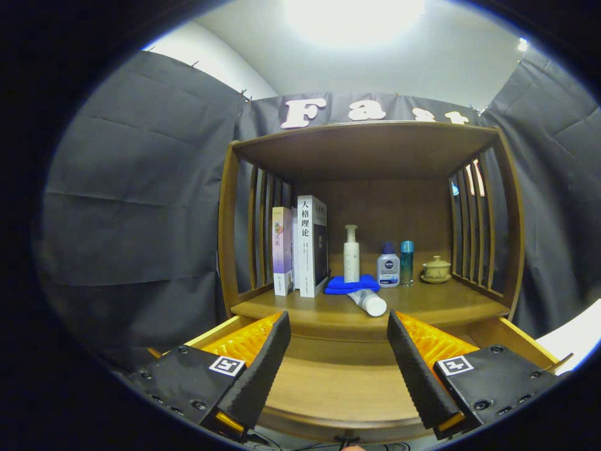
please estimate depth for the surface at <504, 151>
Report lengths in mm.
208 mm

Tell me the distance from the viewpoint to the white tube at <369, 302>. Report lengths in mm.
308 mm

Estimate depth: the folded blue cloth at <350, 285>. Report lengths in mm.
462 mm

need distance the folded blue cloth at <350, 285> to the small lidded cup at <437, 270>
Report lengths in mm.
240 mm

How far apart are the desk at <438, 307> and the pump bottle at <350, 253> in real space, point to point? Report lengths in mm.
278 mm

Determine the distance from the white tube at <369, 302> to the squat white bottle at <388, 267>. Report lengths in mm.
206 mm

Can you tell how far the desk at <438, 307> is from the camera? Report lengths in mm.
290 mm

